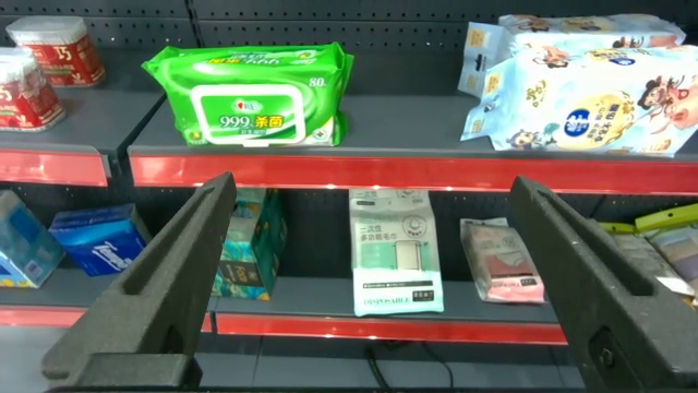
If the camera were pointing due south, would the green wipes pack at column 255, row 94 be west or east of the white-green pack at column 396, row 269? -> east
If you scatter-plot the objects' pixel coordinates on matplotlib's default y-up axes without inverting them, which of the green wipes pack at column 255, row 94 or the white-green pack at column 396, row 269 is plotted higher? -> the white-green pack
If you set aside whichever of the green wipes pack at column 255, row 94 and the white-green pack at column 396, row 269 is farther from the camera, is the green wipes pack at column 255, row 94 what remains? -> yes
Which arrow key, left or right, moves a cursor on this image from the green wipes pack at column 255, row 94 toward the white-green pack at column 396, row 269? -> right
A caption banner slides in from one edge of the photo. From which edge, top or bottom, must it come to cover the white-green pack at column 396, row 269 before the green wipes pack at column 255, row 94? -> bottom
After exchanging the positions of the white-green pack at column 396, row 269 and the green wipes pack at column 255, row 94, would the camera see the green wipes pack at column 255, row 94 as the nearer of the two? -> no
